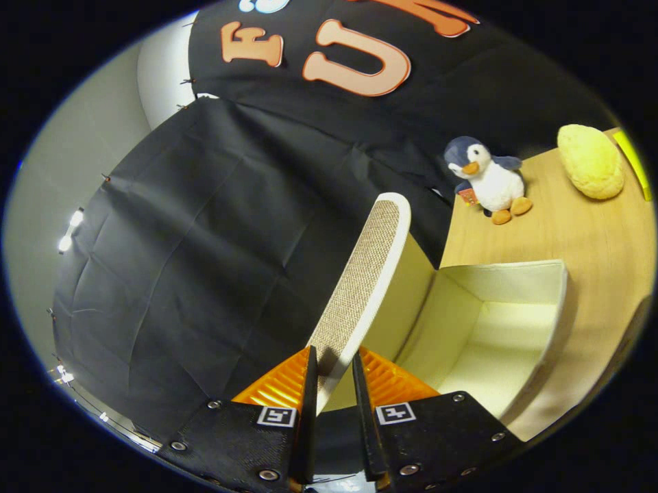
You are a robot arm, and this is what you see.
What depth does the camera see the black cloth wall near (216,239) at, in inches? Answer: 24.1
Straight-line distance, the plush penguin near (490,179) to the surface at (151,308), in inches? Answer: 37.4
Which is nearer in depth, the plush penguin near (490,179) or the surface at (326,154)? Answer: plush penguin near (490,179)
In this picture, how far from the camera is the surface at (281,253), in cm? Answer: 68.5
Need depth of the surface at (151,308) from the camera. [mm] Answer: 502
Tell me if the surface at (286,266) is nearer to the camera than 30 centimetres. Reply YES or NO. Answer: NO.
